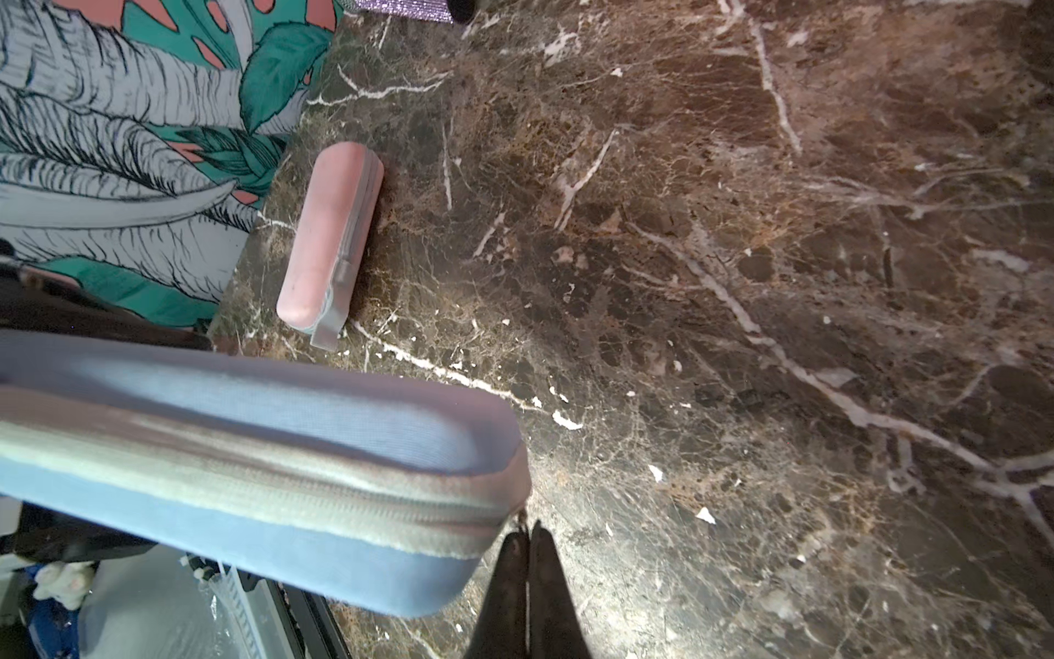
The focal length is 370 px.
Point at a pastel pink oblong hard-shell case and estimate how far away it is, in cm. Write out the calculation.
Location: (349, 170)
Edge pixels: (306, 331), (356, 143)
Size in the image = sqrt((356 - 306)**2 + (331 - 143)**2) = 195 px
True size ~ 17.2 cm
Depth = focal length * true size / size in the image = 370 * 17.2 / 195 = 32.6 cm
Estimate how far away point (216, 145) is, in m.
0.502
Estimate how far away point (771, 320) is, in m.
0.182
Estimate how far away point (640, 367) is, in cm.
21.2
